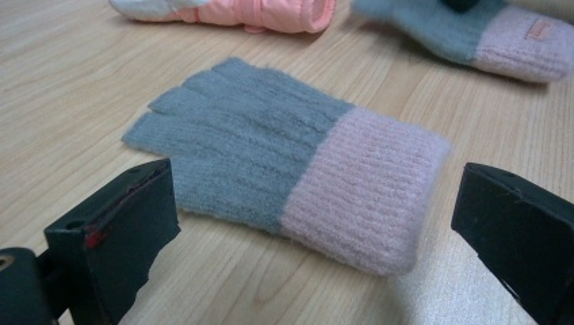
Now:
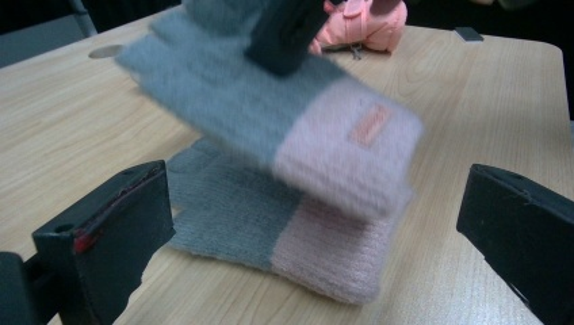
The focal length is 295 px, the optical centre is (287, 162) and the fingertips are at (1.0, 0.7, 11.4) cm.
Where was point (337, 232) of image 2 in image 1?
[364, 189]
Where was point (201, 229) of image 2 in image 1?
[194, 182]
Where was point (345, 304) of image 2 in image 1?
[371, 274]
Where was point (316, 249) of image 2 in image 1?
[337, 210]
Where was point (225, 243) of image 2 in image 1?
[224, 198]
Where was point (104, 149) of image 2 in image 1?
[78, 86]
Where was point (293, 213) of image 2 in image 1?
[307, 165]
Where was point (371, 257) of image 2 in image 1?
[408, 222]
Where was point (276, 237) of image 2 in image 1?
[288, 194]
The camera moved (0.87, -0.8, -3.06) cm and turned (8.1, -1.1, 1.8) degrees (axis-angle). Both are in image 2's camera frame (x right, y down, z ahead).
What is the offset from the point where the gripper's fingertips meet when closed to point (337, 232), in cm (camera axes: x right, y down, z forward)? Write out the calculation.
Same point in image 1: (364, 189)
Lens distortion: small
With the camera's turn undone = (364, 189) rotated by (-8.1, 1.1, -1.8) degrees = (373, 230)
Disparity in x = 373 - 337 = 36 px
Pixels from centre = 373 - 287 = 86 px
Depth = (focal length · move right - pixels from centre · move ahead) / disparity = (295 · 0.87 - 86 · (-3.06)) / 36 = (256.65 - (-263.16)) / 36 = 519.81 / 36 = 14.4 cm
Right of the camera = (x - centre x) · depth / focal length = (337 - 287) · 14.4 / 295 = 2.4 cm
Down from the camera = (y - centre y) · depth / focal length = (232 - 162) · 14.4 / 295 = 3.4 cm
Offset = (right, down, depth) - fingertips = (2.4, 3.4, 14.4) - (1.0, 0.7, 11.4) = (1.4, 2.7, 3.0) cm
Is that point where the fingertips would close? no
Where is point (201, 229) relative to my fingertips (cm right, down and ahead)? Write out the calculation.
Same point in image 1: (194, 182)
Lens distortion: small
With the camera's turn undone = (194, 182) rotated by (-8.1, 1.1, -1.8) degrees = (200, 227)
Disparity in y = 227 - 229 = -2 px, too small to triangulate
Depth by eye ≈ 16.4 cm
Right of the camera = (x - centre x) · depth / focal length = (201 - 287) · 16.4 / 295 = -4.8 cm
Down from the camera = (y - centre y) · depth / focal length = (229 - 162) · 16.4 / 295 = 3.7 cm
Offset = (right, down, depth) - fingertips = (-4.8, 3.7, 16.4) - (1.0, 0.7, 11.4) = (-5.8, 3.0, 5.0) cm
Is that point where the fingertips would close? no
